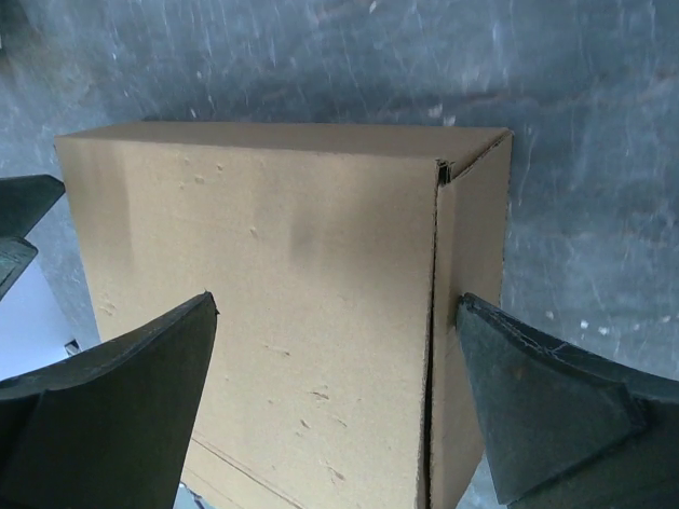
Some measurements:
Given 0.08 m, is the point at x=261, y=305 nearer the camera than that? no
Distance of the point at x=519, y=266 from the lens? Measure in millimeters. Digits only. 186
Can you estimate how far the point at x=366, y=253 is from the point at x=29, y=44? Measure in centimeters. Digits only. 37.7
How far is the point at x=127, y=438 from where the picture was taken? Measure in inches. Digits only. 3.5
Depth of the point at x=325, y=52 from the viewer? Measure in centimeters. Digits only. 19.3
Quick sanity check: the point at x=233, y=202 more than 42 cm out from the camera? no
